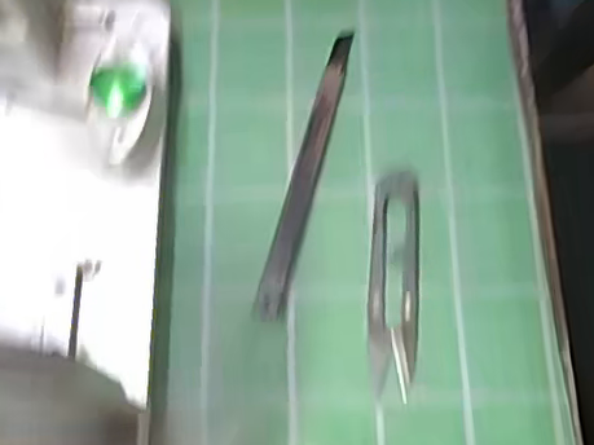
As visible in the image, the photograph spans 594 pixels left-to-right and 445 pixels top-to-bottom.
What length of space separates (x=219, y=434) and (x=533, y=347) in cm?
14.6

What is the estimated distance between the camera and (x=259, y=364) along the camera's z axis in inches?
13.25

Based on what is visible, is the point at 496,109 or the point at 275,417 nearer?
the point at 275,417

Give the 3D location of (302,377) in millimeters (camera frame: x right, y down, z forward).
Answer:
(2, 69, 340)

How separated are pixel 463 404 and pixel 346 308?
0.067 metres

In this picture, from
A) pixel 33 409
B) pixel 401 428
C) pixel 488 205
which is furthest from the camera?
pixel 488 205

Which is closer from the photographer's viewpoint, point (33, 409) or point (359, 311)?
point (33, 409)

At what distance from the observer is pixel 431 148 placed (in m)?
0.372

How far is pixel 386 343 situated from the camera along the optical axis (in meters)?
0.337

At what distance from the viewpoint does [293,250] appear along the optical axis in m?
0.347

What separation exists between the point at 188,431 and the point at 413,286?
0.118 meters

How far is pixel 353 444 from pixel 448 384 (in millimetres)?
49

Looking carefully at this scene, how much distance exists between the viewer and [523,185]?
1.207ft

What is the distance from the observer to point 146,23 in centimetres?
37.4

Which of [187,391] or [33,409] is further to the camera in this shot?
[187,391]

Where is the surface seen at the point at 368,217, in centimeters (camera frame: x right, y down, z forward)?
(3.4, -0.2, 35.7)

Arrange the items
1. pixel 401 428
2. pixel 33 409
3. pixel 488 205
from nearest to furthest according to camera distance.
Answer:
pixel 33 409 → pixel 401 428 → pixel 488 205

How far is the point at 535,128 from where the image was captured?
0.374m

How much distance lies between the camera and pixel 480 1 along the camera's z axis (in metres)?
0.396

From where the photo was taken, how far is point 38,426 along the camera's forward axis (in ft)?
0.495

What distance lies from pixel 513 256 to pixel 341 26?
0.146m

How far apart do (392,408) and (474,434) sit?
1.42 inches

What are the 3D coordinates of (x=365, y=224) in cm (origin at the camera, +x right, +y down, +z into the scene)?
(3.2, 0.1, 35.7)
